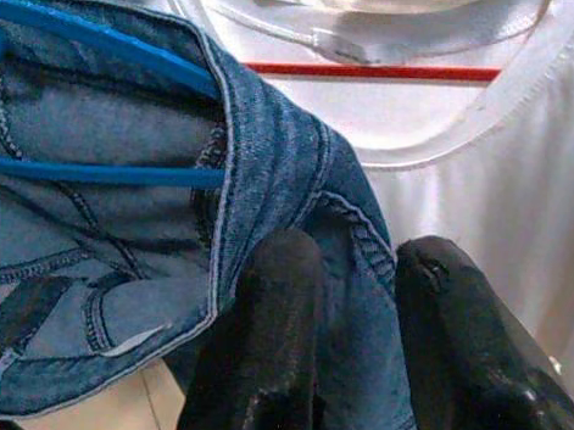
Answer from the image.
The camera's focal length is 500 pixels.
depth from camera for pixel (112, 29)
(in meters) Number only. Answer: 0.167
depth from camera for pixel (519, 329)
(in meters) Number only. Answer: 0.068
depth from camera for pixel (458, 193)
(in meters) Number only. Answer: 0.310
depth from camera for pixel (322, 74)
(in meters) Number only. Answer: 0.303
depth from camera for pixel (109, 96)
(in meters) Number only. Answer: 0.204
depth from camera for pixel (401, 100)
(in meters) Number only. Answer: 0.291
